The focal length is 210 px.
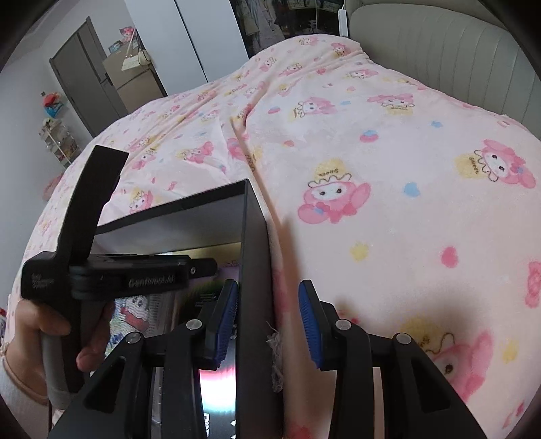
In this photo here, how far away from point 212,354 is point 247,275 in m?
0.073

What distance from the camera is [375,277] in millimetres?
159

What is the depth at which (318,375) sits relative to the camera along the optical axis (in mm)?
142

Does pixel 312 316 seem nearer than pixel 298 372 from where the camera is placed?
Yes

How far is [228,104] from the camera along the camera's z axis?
54.0 centimetres

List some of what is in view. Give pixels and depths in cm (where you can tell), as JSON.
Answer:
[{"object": "pink blanket", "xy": [389, 142], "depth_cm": 21.5}, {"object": "grey padded headboard", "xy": [456, 51]}]

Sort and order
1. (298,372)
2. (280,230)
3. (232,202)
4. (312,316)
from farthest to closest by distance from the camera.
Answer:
(280,230) > (232,202) > (298,372) > (312,316)

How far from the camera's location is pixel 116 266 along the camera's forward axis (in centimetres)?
9.5

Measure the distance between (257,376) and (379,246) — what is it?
0.145 m

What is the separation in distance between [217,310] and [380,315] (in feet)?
0.419

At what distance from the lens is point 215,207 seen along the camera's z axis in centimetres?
20.9

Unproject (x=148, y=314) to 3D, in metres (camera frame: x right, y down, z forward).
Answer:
(-0.138, 0.095, 0.198)

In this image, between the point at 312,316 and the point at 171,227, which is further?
the point at 171,227

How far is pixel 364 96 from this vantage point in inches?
11.76

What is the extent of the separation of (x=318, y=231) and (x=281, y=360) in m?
0.135

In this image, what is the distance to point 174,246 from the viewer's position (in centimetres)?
26.2

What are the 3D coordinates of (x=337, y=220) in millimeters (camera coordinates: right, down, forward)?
(73, -11, 211)

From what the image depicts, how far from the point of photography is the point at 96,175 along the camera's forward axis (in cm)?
9.5
